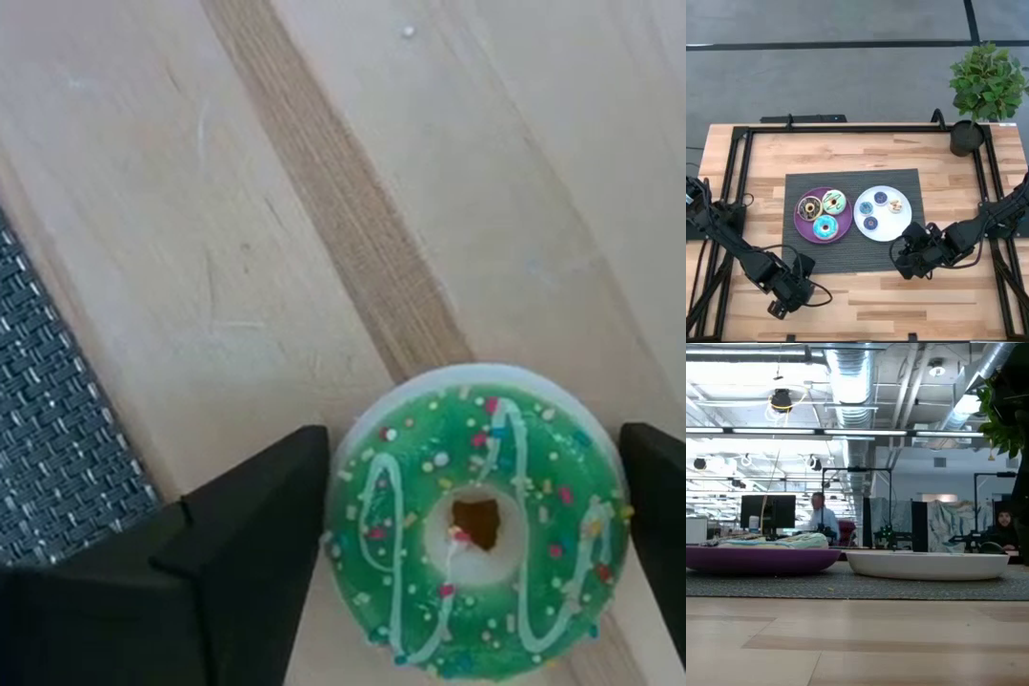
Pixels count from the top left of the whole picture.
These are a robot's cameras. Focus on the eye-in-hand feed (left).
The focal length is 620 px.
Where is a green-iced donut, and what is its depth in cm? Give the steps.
Position in the image: (475, 530)
Opposite edges: (329, 508), (625, 536)
Span in pixels = √((625 − 329)² + (536 − 508)²) = 297 px
Physical span ≈ 4.3 cm
Distance from the camera = focal length × physical span ÷ span in pixels = 620 × 4.3 ÷ 297 = 9.0 cm
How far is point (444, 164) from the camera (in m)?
0.10
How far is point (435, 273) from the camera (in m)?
0.10
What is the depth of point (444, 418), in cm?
8.7
